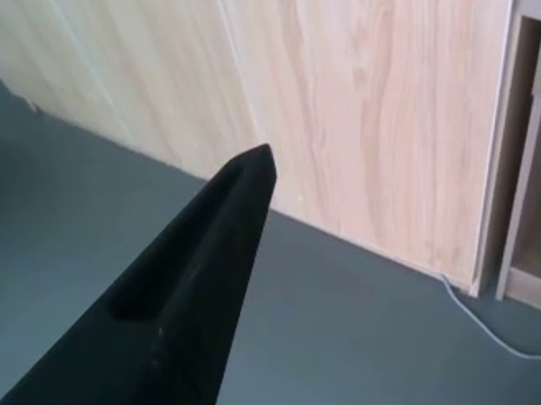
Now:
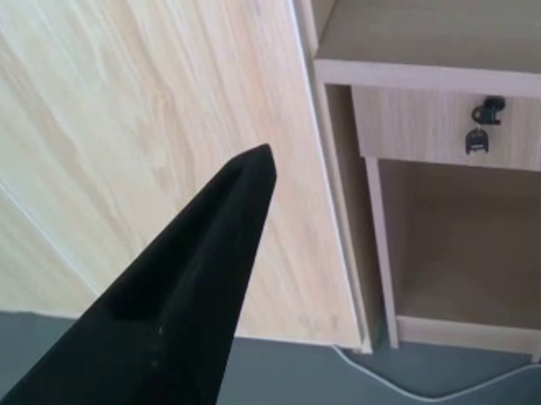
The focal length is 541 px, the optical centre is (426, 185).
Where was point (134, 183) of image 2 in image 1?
[335, 78]
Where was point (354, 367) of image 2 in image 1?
[457, 305]
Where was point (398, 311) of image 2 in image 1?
[513, 264]
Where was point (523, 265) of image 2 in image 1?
out of view
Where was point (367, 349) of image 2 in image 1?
[474, 292]
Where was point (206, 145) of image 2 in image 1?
[405, 53]
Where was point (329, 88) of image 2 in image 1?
[525, 21]
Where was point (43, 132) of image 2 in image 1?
[283, 18]
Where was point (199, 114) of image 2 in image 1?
[410, 25]
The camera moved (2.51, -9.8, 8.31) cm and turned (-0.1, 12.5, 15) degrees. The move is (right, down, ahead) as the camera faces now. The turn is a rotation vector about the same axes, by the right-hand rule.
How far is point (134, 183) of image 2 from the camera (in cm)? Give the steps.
Same point in image 1: (335, 78)
Lens distortion: small
Corrected for the turn = (335, 78) rotated by (0.1, -12.5, -15) degrees = (181, 115)
Shift in y = 115 - 183 = -68 px
Pixels from centre = 115 - 185 = -70 px
Depth = (focal length × move down - pixels from centre × move ahead) / shift = (541 × (-9.8) - (-70) × 8.31) / (-68) = (-5301.8 - (-581.7)) / (-68) = -4720.1 / (-68) = 69.4 cm
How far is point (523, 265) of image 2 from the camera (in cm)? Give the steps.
Same point in image 1: out of view, so can't triangulate
Depth ≈ 102.1 cm
